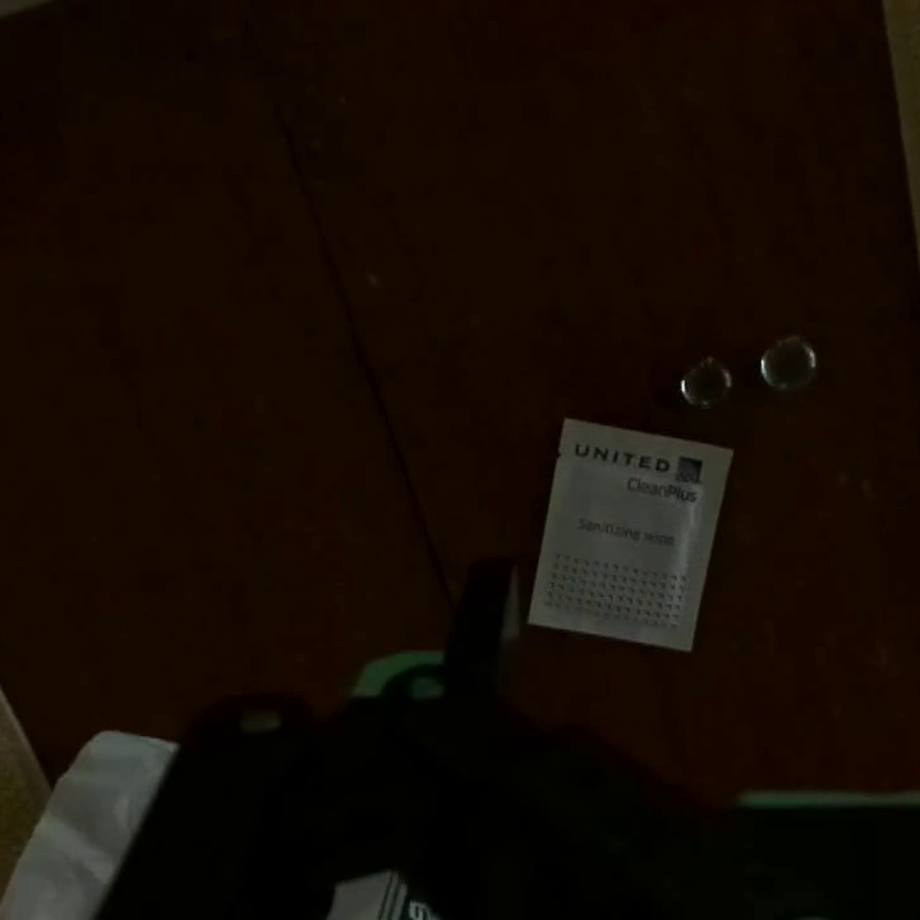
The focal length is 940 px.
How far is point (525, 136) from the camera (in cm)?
33.6
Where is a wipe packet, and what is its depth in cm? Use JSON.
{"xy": [629, 536], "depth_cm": 35.6}
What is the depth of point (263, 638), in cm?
36.1
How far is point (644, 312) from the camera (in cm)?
34.6
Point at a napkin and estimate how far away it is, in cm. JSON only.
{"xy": [90, 819], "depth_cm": 34.4}
